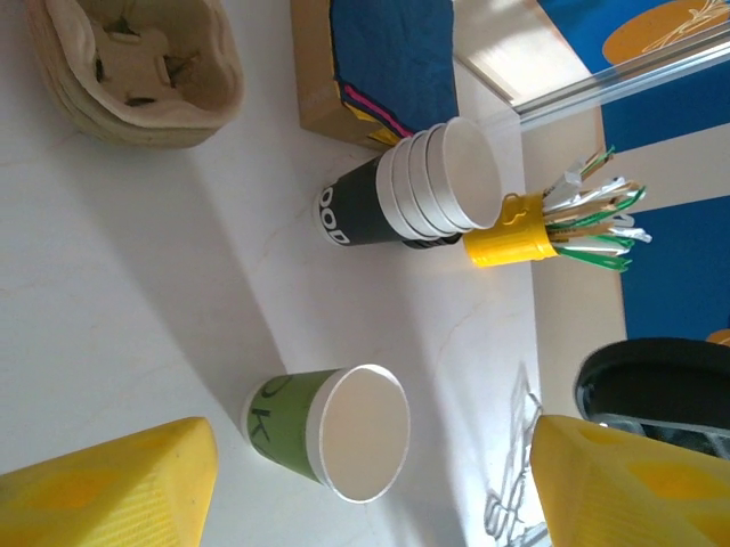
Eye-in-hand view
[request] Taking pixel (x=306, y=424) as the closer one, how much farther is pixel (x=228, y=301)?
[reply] 3.0 inches
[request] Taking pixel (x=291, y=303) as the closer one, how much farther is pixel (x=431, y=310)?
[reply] 6.1 inches
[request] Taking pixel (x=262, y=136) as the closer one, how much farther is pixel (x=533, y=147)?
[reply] 18.7 inches
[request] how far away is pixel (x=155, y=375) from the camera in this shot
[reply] 12.1 inches
